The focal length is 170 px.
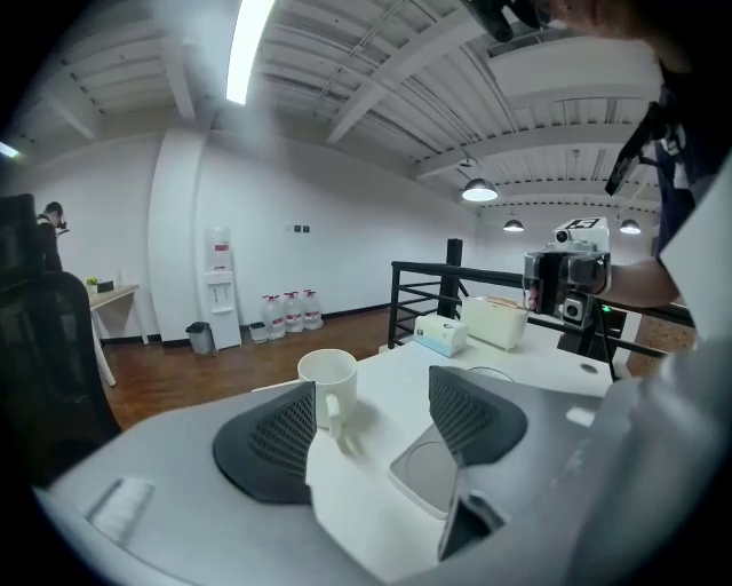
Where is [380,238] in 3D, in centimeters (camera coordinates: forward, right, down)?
(293.4, 18.1, -90.5)

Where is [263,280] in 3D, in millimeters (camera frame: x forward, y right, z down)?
(2029, -1367, -125)

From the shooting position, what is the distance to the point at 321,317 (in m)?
2.573

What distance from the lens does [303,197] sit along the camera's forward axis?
212.0cm

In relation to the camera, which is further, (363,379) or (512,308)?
(512,308)

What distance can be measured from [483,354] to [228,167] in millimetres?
2836

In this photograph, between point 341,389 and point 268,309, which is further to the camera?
point 268,309

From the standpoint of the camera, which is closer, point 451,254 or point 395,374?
point 395,374

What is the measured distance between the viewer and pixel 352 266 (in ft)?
8.971

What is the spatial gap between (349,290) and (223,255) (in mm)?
1802

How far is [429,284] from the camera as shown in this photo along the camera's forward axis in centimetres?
193.3

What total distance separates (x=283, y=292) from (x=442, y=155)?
348.0 cm

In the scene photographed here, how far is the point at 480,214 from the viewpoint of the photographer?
4.809m

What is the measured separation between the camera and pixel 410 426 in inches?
9.20

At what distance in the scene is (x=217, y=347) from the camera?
4.801 ft

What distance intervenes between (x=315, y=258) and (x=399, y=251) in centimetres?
161.4

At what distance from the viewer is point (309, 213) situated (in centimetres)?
221.6
